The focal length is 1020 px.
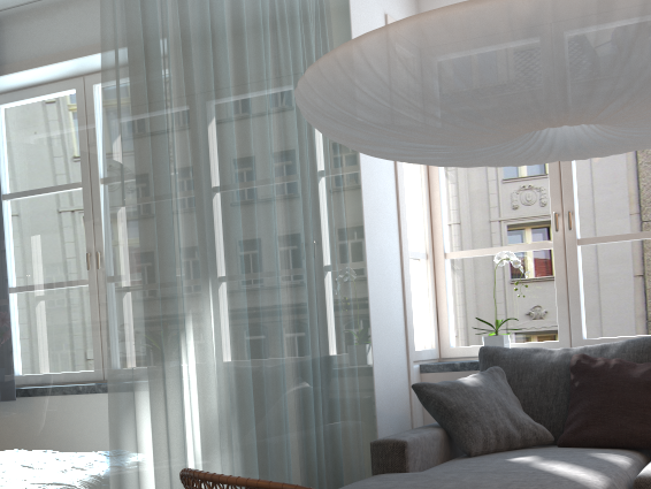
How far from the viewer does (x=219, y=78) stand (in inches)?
139

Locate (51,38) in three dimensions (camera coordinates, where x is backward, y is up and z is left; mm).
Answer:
(-2721, 536, 720)

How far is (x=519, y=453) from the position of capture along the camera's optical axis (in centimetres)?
408

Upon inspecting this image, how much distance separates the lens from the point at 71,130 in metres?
2.75

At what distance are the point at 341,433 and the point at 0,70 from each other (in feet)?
7.22

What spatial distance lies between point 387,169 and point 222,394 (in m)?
1.95

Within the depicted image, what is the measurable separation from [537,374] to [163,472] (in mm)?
2111

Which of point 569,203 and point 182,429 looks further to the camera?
point 569,203

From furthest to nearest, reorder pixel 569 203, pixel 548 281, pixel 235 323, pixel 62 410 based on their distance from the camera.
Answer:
1. pixel 548 281
2. pixel 569 203
3. pixel 235 323
4. pixel 62 410

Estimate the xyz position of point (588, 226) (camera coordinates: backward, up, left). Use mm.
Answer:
(-60939, 1010, -15449)

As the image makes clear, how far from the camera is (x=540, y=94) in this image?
7.95 feet

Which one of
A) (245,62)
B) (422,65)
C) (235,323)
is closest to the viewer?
(422,65)

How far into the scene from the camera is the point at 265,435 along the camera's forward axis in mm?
3553

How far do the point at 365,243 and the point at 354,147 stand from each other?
5.16 feet

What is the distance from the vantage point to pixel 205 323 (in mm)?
3266

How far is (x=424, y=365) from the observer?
511 centimetres

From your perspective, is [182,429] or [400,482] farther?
[400,482]

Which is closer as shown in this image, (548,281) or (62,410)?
(62,410)

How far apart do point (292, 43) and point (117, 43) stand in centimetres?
122

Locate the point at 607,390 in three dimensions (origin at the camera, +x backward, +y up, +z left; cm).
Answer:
(-424, -61, -118)

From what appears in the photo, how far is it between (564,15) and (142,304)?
1.43 metres

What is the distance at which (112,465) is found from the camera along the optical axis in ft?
8.96

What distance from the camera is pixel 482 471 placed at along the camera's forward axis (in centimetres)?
361
